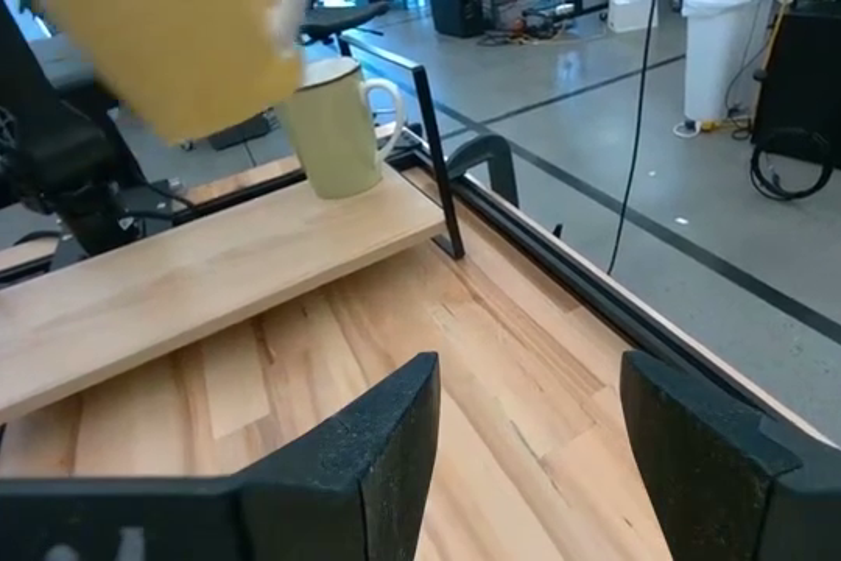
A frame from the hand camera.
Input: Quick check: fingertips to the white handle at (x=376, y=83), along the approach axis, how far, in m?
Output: Depth-wise, along the approach, the white handle at (x=376, y=83) lies in front of the fingers by 0.371m.
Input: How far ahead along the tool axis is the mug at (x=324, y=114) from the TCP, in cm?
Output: Along the tool axis, the mug at (x=324, y=114) sits beyond the tool tip by 39.2cm.
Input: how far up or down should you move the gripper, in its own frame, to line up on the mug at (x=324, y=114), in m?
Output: In gripper coordinates, the vertical correction needed to align with the mug at (x=324, y=114) is 0.038m up.
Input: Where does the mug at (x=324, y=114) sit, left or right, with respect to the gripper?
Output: With respect to the fingers, the mug at (x=324, y=114) is located on the left.
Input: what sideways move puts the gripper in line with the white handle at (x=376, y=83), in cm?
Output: Measured left/right from the fingertips, the white handle at (x=376, y=83) sits 10.8cm to the left.
